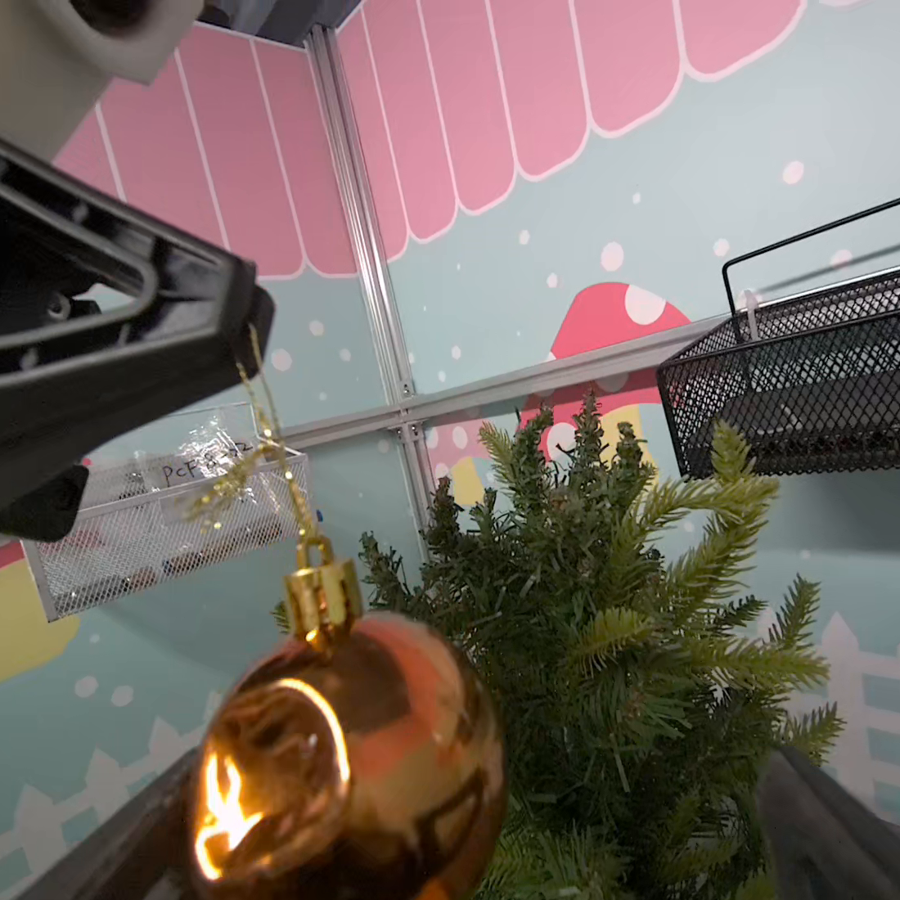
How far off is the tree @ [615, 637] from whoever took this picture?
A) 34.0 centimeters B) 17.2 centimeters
B
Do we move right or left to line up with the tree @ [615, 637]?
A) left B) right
B
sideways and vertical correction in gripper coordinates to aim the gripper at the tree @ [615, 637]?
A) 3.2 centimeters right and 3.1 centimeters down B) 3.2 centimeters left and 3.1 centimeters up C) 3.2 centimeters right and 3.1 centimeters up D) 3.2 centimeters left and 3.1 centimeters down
A
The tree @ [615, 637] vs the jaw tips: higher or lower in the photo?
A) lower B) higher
B
